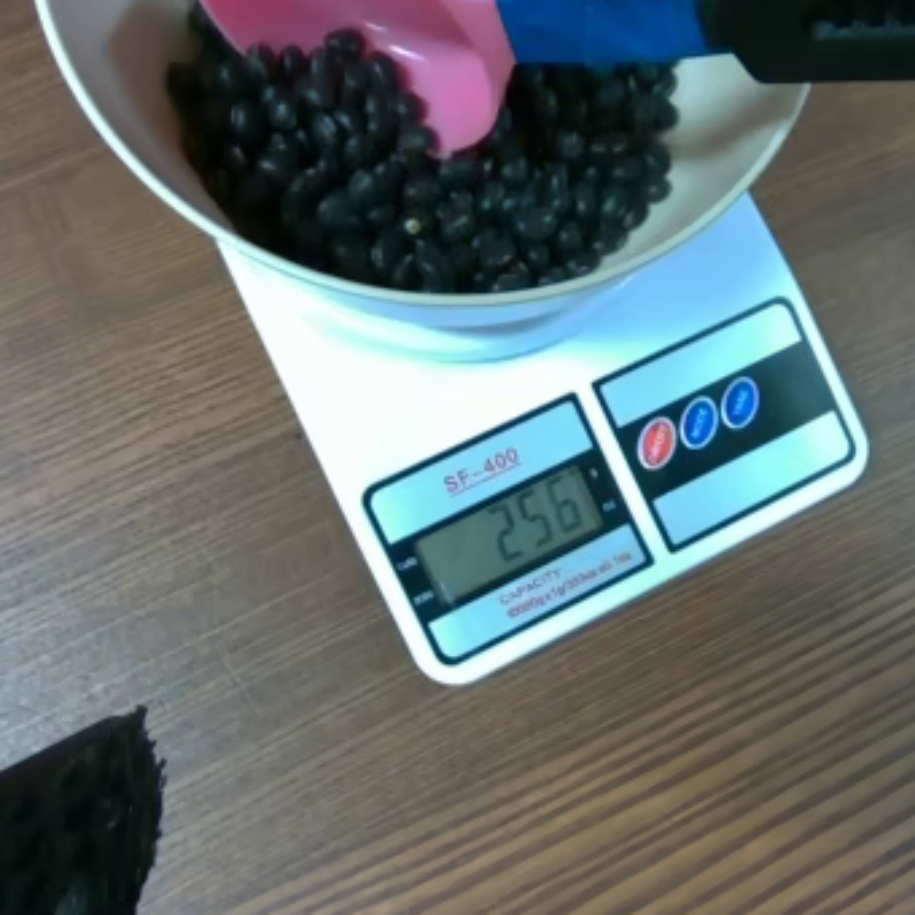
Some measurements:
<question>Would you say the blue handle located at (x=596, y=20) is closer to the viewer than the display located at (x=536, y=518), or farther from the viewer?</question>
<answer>closer</answer>
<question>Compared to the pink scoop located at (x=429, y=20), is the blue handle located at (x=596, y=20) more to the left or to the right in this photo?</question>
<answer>right</answer>
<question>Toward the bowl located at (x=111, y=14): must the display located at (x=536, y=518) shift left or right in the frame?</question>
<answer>left</answer>
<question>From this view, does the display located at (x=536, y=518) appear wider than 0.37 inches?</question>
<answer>yep</answer>
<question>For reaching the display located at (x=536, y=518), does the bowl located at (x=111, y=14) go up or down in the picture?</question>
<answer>down</answer>
